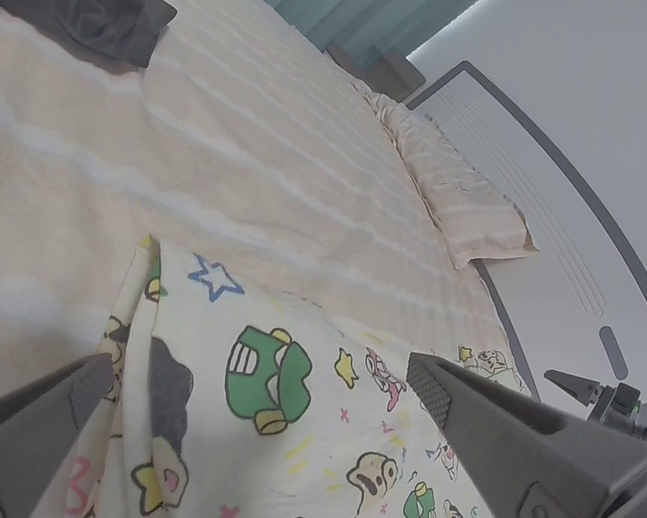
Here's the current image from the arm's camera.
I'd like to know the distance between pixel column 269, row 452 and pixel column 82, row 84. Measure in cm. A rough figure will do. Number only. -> 22
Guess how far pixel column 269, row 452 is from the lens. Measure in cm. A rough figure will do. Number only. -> 12
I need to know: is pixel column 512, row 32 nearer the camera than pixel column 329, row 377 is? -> No.
